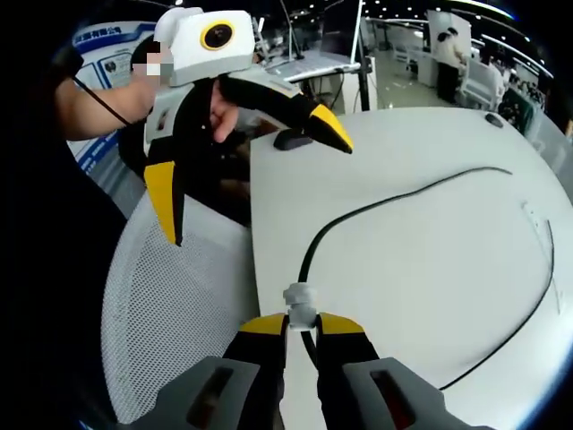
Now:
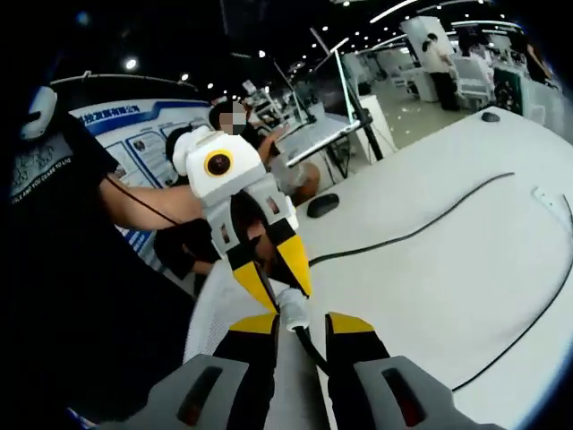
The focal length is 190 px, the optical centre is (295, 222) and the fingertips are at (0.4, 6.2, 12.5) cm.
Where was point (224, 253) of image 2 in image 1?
[149, 141]
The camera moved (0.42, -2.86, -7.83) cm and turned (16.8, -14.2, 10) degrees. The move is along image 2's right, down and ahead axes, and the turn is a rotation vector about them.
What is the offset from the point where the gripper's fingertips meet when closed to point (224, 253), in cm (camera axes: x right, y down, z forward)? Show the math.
Same point in image 1: (149, 141)
Lens distortion: too large to triangulate
Depth by eye ≈ 16.4 cm
Right of the camera ≈ -6.5 cm
Down from the camera ≈ 2.8 cm
Offset = (right, down, depth) - fingertips = (-6.5, 2.8, 16.4) - (0.4, 6.2, 12.5) = (-6.9, -3.4, 3.9) cm
Is that point where the fingertips would close? no
